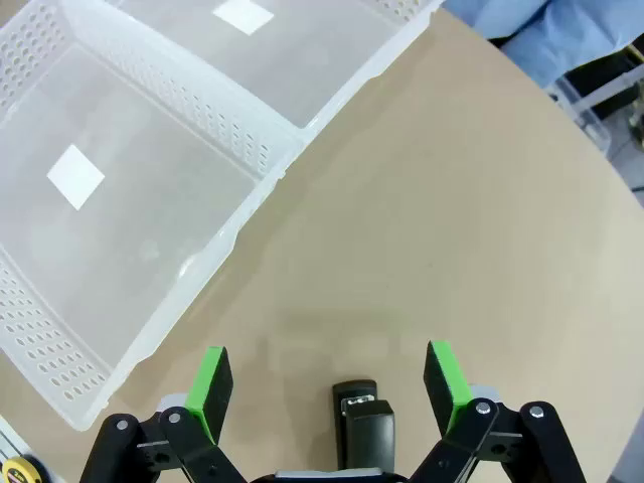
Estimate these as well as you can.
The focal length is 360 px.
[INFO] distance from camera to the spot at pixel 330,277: 26.8 centimetres
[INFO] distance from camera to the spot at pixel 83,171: 24.6 centimetres
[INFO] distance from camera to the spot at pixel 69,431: 21.7 centimetres
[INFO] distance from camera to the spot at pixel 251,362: 25.0 centimetres
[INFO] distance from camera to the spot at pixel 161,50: 19.9 centimetres
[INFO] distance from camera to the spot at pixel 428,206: 28.8 centimetres
